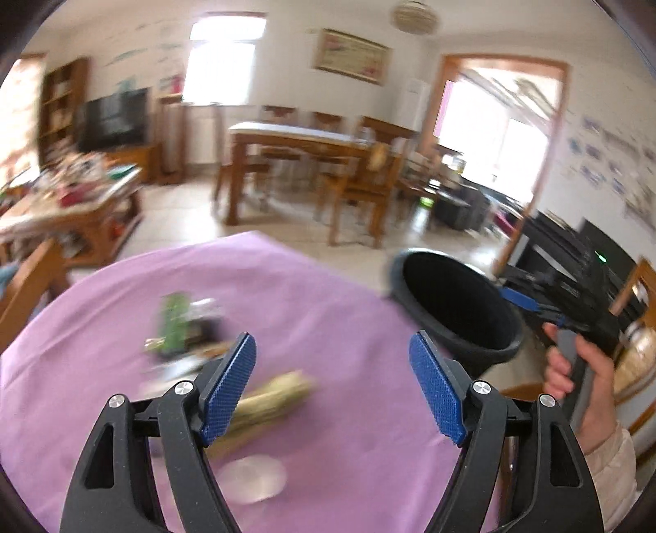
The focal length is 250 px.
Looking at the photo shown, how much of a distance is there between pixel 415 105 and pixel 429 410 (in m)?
3.734

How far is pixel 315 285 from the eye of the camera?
0.325 metres

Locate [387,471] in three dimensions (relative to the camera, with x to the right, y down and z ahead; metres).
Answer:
(0.045, 0.154, 0.152)

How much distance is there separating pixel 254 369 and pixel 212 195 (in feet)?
8.798

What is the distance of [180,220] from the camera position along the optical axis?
75.09 inches

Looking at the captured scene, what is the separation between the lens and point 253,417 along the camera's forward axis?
0.164 meters

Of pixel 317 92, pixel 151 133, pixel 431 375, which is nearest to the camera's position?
pixel 431 375

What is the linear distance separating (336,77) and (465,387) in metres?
3.818

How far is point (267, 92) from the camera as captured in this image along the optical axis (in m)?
2.636

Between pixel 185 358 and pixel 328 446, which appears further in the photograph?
pixel 185 358

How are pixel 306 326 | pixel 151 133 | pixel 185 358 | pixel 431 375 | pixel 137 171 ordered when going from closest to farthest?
pixel 431 375, pixel 185 358, pixel 306 326, pixel 137 171, pixel 151 133

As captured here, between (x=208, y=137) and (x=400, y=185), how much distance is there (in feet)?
8.347

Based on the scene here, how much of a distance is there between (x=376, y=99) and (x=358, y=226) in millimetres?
2216

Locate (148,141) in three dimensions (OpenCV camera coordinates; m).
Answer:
(-2.334, -1.730, 2.281)

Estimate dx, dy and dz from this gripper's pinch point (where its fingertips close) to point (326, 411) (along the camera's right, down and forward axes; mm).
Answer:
(-2, 80, 63)

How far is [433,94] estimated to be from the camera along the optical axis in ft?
9.140

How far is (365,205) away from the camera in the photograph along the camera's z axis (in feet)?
8.070

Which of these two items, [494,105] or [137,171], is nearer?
[137,171]

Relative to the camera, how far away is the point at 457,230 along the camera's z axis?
295.8 cm

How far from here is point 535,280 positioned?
22.0 centimetres

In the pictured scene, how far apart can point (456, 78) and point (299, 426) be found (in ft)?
14.195

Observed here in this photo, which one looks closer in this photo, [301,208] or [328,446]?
[328,446]

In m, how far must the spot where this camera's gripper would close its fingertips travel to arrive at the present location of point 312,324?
0.144

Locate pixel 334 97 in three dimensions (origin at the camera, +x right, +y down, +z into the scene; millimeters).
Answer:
(69, -2474, 2877)

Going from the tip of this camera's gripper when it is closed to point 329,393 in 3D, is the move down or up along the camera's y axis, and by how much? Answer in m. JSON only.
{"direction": "down", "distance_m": 0.070}

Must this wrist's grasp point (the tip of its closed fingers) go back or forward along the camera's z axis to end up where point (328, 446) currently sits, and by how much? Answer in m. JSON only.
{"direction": "forward", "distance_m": 0.036}

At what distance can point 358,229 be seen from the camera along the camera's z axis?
2341 millimetres
